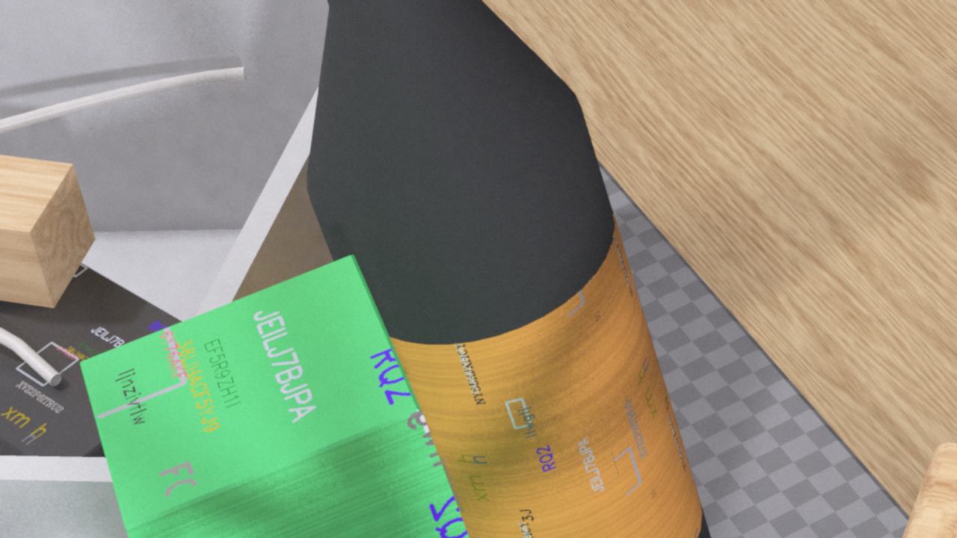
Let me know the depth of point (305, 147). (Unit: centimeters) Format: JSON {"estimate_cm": 89}
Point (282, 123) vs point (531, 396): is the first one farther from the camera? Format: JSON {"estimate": true}
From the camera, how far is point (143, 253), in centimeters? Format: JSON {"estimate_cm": 107}
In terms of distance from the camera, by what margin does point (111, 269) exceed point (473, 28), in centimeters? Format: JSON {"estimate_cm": 35}
